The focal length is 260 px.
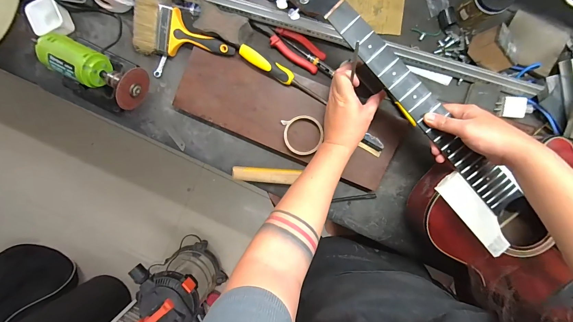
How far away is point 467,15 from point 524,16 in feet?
0.417

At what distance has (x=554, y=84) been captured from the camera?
543mm

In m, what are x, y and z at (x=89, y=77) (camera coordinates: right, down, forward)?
(-0.392, -0.165, 0.524)

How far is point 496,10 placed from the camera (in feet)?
1.633

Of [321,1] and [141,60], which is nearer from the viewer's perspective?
[321,1]

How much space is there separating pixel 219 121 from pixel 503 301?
54.9cm

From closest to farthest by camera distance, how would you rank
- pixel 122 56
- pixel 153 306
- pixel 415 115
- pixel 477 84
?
pixel 415 115
pixel 477 84
pixel 122 56
pixel 153 306

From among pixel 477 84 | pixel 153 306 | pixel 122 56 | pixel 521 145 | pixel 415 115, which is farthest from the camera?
pixel 153 306

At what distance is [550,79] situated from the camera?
547mm

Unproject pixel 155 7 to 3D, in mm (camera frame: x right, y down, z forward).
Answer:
(-283, -334, 571)

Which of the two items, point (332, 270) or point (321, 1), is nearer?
point (321, 1)

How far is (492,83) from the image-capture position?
56.6 cm

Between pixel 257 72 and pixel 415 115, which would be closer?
pixel 415 115

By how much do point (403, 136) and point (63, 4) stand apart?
81.2cm

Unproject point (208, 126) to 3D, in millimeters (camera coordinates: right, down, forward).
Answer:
(-188, -84, 634)

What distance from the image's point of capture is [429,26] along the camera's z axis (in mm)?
581

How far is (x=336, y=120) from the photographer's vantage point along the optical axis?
0.486m

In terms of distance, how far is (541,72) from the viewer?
55.8 centimetres

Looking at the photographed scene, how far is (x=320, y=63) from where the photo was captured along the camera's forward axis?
0.589m

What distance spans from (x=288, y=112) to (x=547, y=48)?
55.9 centimetres

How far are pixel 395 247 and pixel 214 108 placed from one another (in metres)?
0.537

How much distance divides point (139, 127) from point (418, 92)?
24.13 inches

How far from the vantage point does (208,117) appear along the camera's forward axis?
1.987 feet
